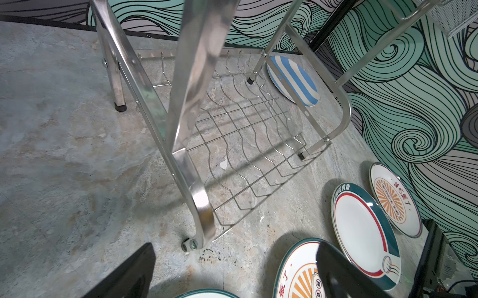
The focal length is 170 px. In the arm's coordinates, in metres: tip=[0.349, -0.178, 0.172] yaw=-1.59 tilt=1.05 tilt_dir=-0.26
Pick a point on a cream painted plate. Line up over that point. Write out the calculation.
Cream painted plate: at (297, 280)
Going straight down, the gripper lands at: (186, 256)
Offset right in the image ≈ 0.182 m
Offset up in the image ≈ -0.034 m
Image right, in the arm's axes = (cos(yaw), sin(yaw)) = (cos(-1.59), sin(-1.59)) = (-0.019, -1.000)
Image up, in the arm's axes = (-sin(yaw), cos(yaw)) = (1.000, -0.019)
Move = offset right × image right + offset up × image up = 0.182 × (-0.019, -1.000) + (-0.034) × (1.000, -0.019) = (-0.037, -0.181) m
Goal = tip + move = (0.349, -0.178) + (-0.037, -0.181) = (0.312, -0.359) m
Distance to move = √((-0.037)² + (-0.181)²) = 0.185 m
Lined up before moving (within 0.02 m)? 0.185 ≥ 0.02, so no
